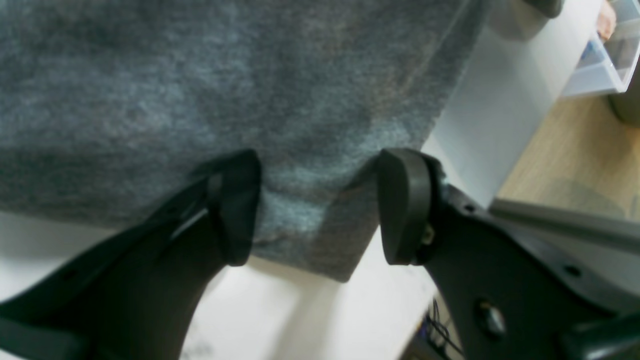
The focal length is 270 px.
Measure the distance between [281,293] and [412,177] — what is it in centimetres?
8.8

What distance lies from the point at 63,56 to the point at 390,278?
161mm

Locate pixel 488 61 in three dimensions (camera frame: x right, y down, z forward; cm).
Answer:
(8.7, -6.5, 14.4)

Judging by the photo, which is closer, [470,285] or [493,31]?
[470,285]

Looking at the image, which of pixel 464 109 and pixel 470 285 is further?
pixel 464 109

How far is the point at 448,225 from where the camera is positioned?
0.262 ft

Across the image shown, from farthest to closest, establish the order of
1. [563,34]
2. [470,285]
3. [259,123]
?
[563,34] → [259,123] → [470,285]

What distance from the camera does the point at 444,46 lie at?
4.21 inches

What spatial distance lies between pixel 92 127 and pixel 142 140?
1.5 cm

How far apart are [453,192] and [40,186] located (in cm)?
14.0

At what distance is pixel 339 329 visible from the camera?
0.141 meters

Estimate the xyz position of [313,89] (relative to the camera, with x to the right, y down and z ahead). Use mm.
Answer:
(-5, -39, 112)

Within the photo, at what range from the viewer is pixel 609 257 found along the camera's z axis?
0.481ft

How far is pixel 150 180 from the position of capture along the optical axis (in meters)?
0.093

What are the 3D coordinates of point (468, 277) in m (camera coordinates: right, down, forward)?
(0.039, 0.026, 0.074)

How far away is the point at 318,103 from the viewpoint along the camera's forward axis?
0.372ft

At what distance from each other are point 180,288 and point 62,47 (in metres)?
0.084

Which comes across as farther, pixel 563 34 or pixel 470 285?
pixel 563 34

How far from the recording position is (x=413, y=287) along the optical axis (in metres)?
0.149

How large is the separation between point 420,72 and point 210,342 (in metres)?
0.149

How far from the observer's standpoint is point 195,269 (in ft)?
0.260

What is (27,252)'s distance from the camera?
0.318 feet

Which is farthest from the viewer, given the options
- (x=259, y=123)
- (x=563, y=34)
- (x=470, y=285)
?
(x=563, y=34)
